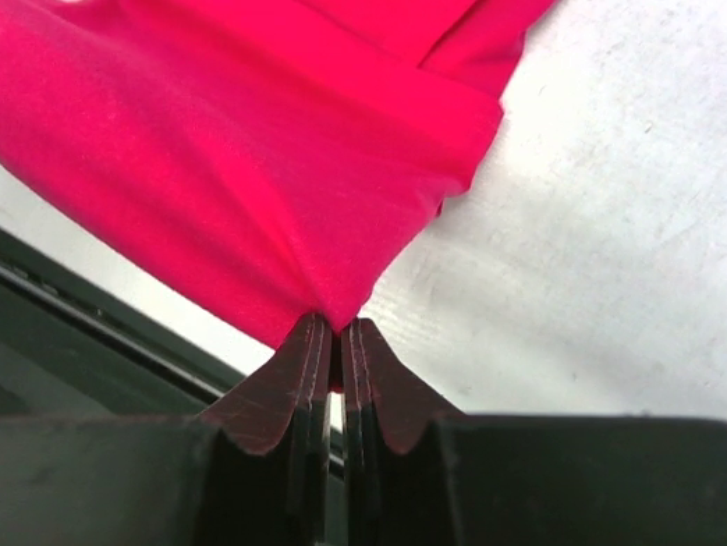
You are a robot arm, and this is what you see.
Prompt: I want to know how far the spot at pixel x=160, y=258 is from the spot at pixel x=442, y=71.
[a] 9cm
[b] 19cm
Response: [b]

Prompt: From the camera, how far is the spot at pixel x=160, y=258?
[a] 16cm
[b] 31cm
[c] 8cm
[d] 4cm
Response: [a]

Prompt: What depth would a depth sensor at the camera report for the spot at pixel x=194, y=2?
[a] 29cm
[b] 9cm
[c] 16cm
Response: [a]

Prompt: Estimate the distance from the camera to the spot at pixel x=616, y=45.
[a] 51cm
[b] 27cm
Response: [b]

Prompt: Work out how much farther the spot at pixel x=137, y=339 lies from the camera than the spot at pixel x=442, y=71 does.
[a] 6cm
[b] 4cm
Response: [a]

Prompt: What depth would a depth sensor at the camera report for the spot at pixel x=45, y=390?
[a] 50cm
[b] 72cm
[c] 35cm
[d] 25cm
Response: [c]

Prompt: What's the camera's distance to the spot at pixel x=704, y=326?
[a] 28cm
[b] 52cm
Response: [a]

